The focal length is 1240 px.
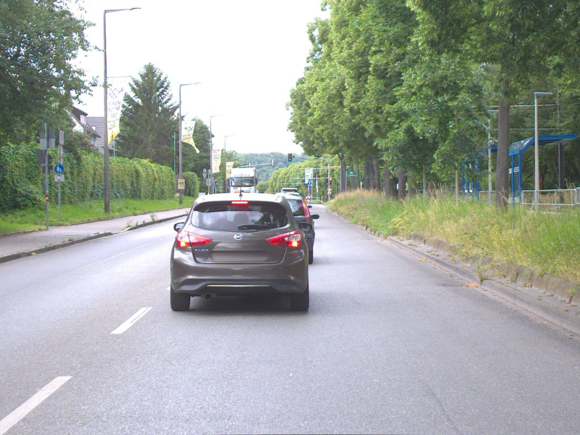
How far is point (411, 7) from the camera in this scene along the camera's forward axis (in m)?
29.7

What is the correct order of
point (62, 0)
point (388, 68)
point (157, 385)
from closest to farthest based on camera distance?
point (157, 385) → point (62, 0) → point (388, 68)

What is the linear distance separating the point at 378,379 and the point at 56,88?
30574mm

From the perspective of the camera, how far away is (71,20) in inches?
1613

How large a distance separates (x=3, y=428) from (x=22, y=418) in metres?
0.37

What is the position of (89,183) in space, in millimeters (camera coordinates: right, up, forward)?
(-10606, 1753, 65745)

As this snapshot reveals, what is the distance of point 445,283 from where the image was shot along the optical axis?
21.7 metres

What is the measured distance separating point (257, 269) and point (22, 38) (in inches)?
930

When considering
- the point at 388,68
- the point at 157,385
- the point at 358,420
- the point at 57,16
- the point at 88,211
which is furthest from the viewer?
the point at 88,211

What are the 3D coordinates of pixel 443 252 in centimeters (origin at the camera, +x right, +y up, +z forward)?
(368, -83, 2969)

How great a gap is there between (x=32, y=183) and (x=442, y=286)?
3722 centimetres

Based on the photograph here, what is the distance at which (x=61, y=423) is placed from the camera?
8.48m

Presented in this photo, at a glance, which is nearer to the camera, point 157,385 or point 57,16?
point 157,385

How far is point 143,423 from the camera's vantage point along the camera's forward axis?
27.3 ft

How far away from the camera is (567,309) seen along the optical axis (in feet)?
50.6

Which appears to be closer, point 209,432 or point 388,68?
point 209,432

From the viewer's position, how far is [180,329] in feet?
46.6

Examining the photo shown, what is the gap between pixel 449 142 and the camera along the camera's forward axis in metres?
47.3

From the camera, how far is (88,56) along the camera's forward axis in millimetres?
38986

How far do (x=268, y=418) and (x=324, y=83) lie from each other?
70357 millimetres

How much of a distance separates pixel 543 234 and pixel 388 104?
34.5 meters

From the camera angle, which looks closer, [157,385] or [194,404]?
[194,404]

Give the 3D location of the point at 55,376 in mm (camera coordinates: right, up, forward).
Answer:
(-2006, -1355, 10655)
